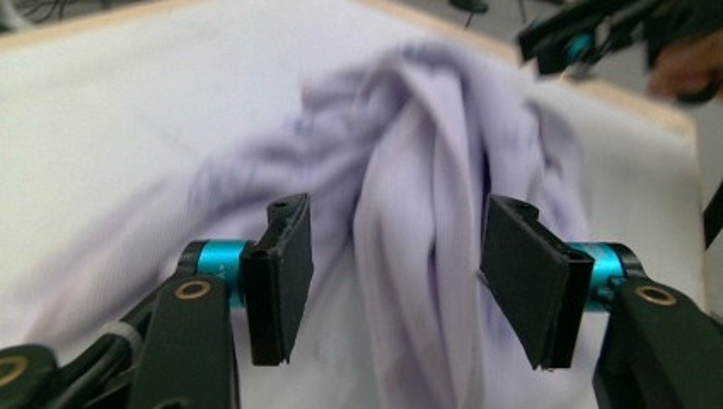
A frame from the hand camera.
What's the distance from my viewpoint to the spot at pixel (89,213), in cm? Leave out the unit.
19.8
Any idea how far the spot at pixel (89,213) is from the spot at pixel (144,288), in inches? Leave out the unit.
2.3
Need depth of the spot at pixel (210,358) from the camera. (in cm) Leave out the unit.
5.1
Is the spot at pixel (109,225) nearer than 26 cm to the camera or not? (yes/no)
yes
